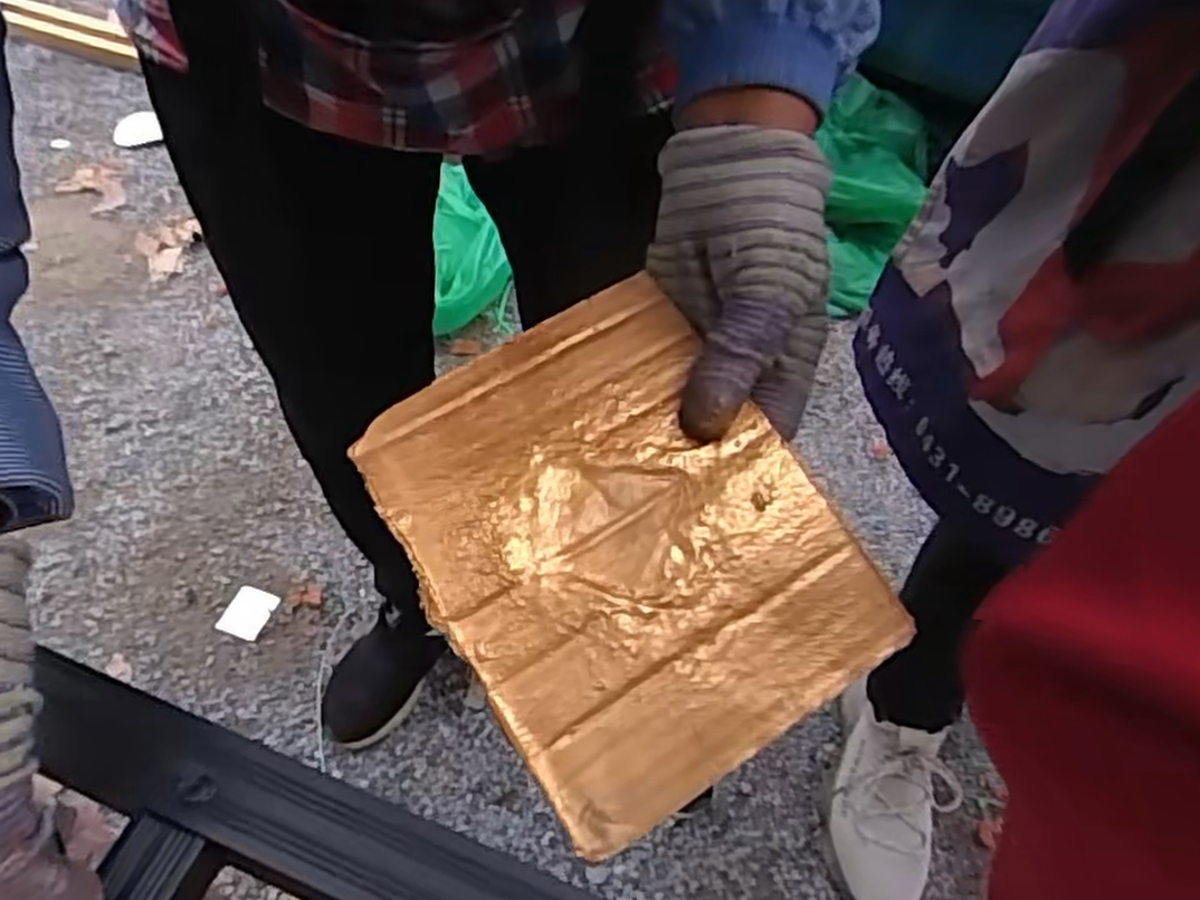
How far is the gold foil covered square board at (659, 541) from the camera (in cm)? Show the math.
Opposite edges: (483, 354), (751, 758)
True size ≈ 17.4 cm
Size in pixels = √((751 − 483)² + (758 − 354)²) = 485 px
Focal length ≈ 850 px
Depth = focal length × true size / size in pixels = 850 × 17.4 / 485 = 30.5 cm
